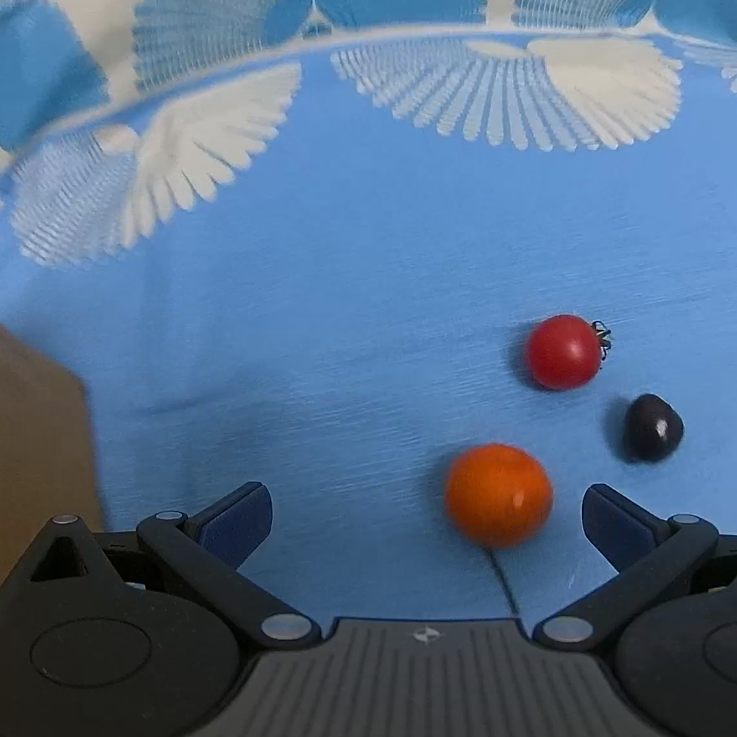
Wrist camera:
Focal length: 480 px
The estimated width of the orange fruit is 0.036 m.
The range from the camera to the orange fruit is 0.154 m.
